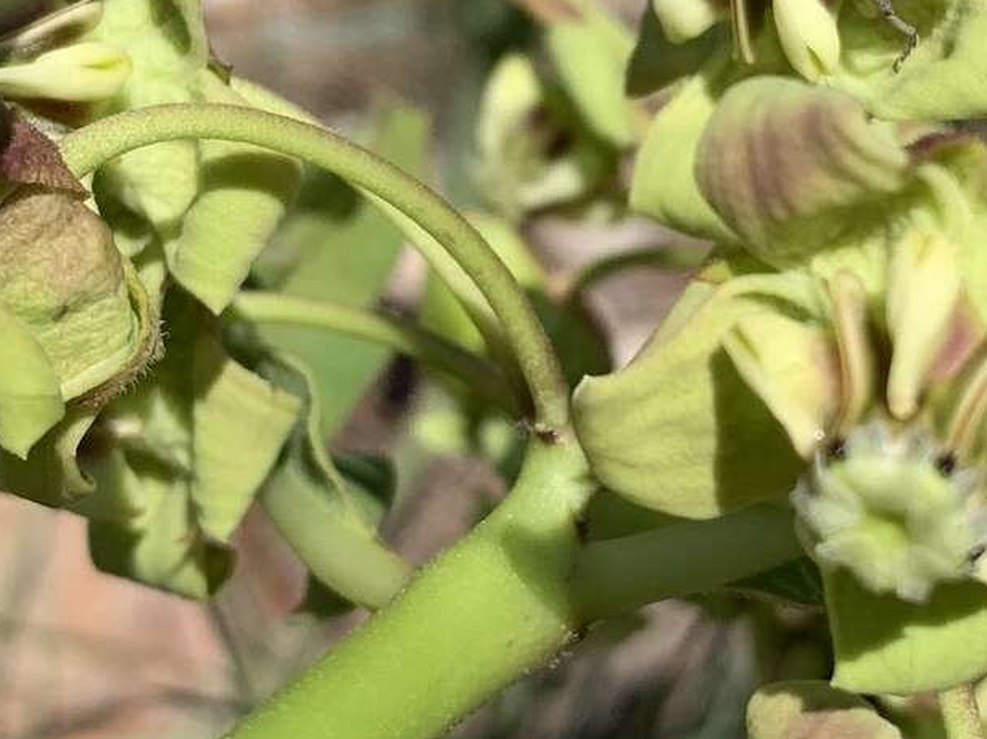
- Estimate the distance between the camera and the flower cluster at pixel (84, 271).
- 214 mm
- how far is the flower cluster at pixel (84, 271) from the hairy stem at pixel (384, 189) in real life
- 18 mm
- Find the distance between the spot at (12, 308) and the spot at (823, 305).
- 46 mm
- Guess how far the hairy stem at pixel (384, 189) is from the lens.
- 211 mm
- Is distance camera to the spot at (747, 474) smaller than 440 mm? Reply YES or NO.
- YES
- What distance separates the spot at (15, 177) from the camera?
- 210 mm
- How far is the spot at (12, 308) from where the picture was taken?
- 212 mm
